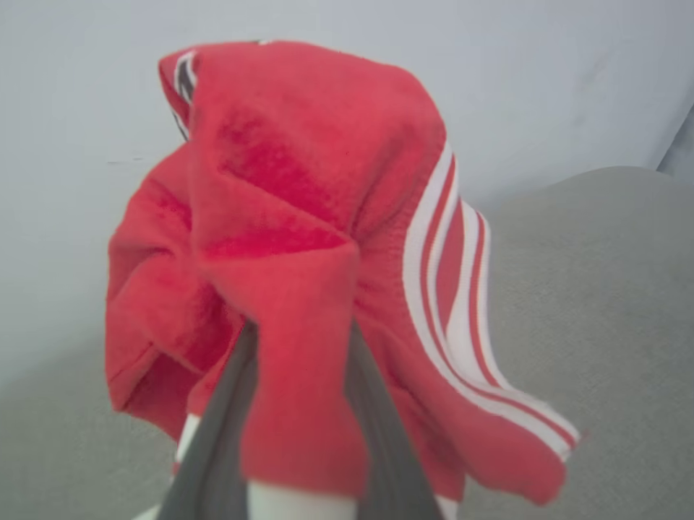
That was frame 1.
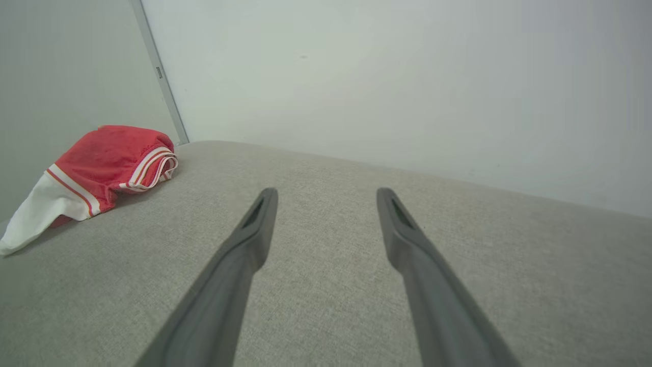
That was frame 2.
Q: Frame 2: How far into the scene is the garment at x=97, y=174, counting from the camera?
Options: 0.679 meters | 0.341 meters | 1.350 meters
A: 0.341 meters
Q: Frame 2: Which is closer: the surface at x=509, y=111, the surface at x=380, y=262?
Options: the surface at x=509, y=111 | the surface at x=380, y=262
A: the surface at x=380, y=262
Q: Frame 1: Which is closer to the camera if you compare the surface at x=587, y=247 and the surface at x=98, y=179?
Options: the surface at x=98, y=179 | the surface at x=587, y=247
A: the surface at x=98, y=179
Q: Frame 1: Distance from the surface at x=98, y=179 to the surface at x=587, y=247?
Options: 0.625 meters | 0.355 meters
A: 0.625 meters
